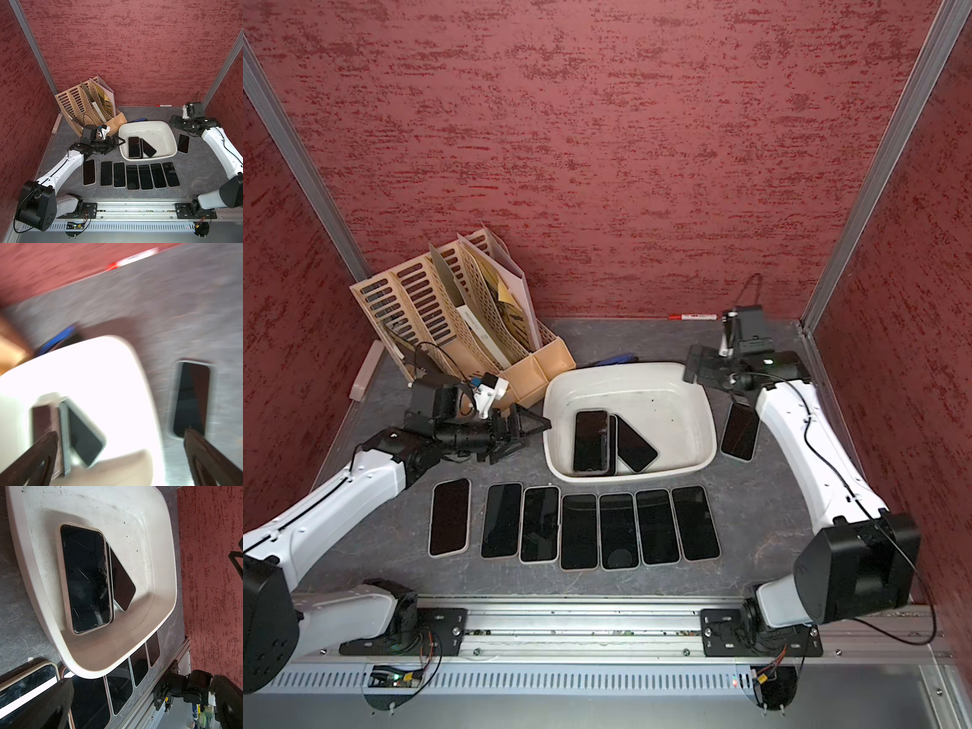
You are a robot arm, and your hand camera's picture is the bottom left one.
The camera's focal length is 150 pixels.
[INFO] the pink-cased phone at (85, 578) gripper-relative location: 0.09 metres left, then 0.01 metres up, then 0.16 metres forward
